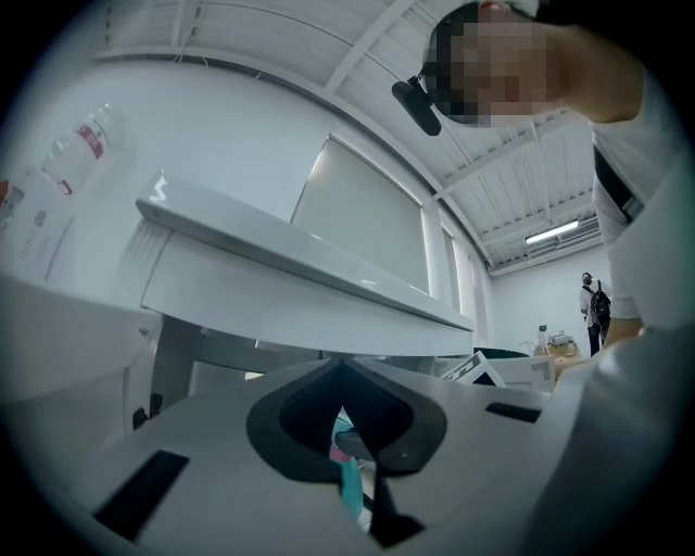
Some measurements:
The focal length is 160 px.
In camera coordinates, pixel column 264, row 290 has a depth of 18.2 centimeters.
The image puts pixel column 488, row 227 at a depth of 245.1 centimeters.
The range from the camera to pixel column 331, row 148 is 134.0 centimeters.
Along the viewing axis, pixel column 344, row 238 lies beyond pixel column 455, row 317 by 69.5 centimeters.
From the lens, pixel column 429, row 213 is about 197.0 centimeters away.
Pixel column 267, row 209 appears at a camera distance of 69.5 centimeters.
